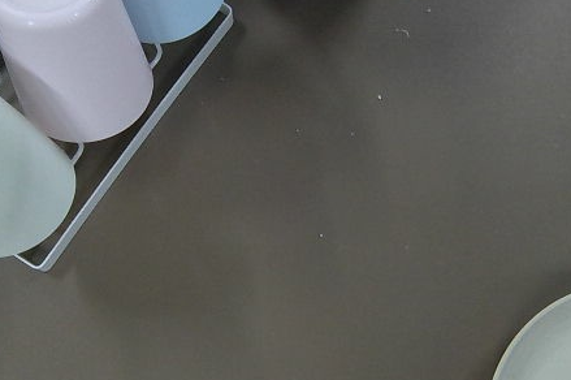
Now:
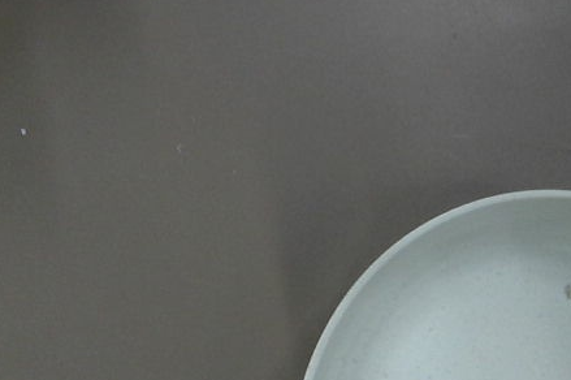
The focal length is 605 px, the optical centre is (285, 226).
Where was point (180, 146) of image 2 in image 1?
[408, 246]
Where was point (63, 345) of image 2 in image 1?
[345, 358]
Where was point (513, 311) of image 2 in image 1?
out of view
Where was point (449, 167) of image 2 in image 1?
[569, 263]
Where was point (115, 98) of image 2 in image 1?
[371, 216]
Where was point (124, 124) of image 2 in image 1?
[376, 232]
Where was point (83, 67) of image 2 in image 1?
[353, 198]
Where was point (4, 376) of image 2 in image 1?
[314, 374]
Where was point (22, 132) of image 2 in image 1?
[320, 235]
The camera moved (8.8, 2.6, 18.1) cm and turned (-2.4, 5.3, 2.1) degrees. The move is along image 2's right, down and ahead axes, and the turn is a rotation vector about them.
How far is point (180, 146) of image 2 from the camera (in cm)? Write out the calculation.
In image 1: (408, 246)
Lens distortion: small
Without the rotation = (408, 246) rotated by (2.4, -5.3, -2.1) degrees = (351, 217)
Disparity in x = 351 - 180 = 171 px
Pixels from centre = 351 - 285 = 66 px
Depth = (focal length * move right - pixels from centre * move ahead) / disparity = (605 * 8.8 - 66 * 18.1) / 171 = (5324 - 1194.6) / 171 = 4129.4 / 171 = 24.1 cm
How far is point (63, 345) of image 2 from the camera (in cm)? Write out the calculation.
In image 1: (345, 358)
Lens distortion: small
Without the rotation = (345, 358) rotated by (2.4, -5.3, -2.1) degrees = (293, 330)
Disparity in x = 293 - 63 = 230 px
Pixels from centre = 293 - 285 = 8 px
Depth = (focal length * move right - pixels from centre * move ahead) / disparity = (605 * 8.8 - 8 * 18.1) / 230 = (5324 - 144.8) / 230 = 5179.2 / 230 = 22.5 cm
